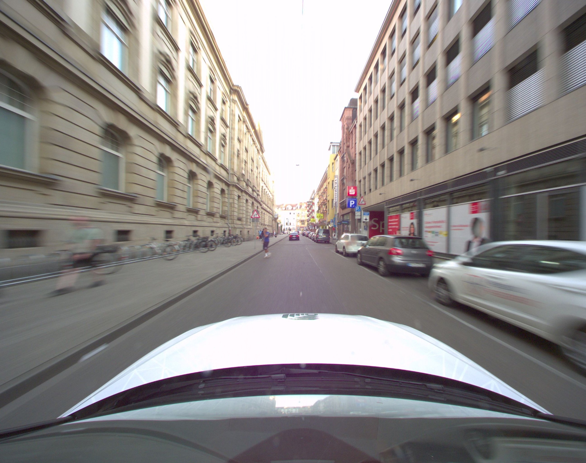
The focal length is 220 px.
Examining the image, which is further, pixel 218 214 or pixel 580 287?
pixel 218 214

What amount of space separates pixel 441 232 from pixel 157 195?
1603 cm

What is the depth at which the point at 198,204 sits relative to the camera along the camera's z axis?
55.9ft

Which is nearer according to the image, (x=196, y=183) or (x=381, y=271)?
(x=381, y=271)

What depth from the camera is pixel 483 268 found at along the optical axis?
380cm

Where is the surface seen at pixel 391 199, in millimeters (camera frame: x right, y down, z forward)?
(7693, -2443, 17880)

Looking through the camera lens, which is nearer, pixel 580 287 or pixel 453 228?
pixel 580 287

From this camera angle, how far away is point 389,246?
7.58 meters

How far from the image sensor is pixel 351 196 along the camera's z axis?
29406mm

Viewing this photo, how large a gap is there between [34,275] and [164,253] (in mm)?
4282

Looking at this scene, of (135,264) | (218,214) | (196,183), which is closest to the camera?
(135,264)

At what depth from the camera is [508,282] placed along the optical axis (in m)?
3.30

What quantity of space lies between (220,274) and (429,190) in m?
12.3

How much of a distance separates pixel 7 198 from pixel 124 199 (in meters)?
3.92

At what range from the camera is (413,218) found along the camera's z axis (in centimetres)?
1456

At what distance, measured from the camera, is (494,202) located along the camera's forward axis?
8.61 m

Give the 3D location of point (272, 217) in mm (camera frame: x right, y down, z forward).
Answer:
(-7986, -3939, 70305)

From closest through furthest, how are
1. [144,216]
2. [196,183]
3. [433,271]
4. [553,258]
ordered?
[553,258], [433,271], [144,216], [196,183]

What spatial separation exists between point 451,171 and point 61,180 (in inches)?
618

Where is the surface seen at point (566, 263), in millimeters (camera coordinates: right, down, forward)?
(3318, 404, 2697)

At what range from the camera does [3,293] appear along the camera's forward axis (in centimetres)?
398

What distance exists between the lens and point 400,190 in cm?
1611

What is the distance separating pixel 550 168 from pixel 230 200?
76.8 ft
